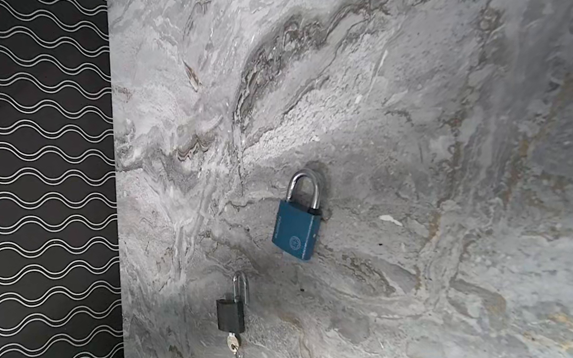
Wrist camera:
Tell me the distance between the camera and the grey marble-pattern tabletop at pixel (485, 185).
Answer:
I'd say 20.9 centimetres.
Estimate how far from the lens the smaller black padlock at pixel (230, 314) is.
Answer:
Around 33.5 centimetres.
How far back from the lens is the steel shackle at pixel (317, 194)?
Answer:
Roughly 27.0 centimetres.
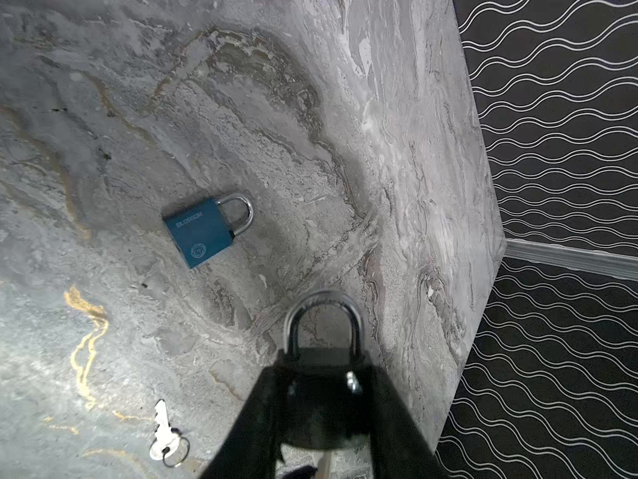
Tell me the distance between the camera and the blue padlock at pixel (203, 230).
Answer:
I'd say 19.0 centimetres.
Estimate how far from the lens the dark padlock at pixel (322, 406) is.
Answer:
Around 8.5 centimetres.
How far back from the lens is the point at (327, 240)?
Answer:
Roughly 28.7 centimetres.
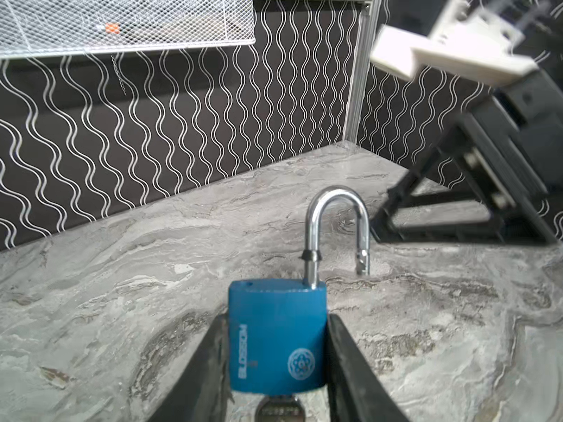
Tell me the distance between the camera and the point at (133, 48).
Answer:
I'd say 33.3 centimetres.
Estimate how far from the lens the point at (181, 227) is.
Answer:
Around 50.0 centimetres.
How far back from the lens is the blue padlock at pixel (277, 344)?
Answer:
Roughly 8.5 centimetres.
